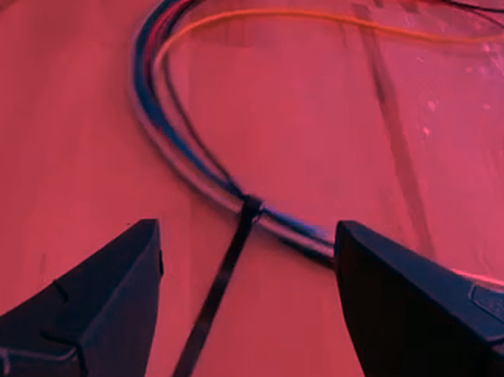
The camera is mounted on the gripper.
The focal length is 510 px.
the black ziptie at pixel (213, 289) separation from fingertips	64 millimeters
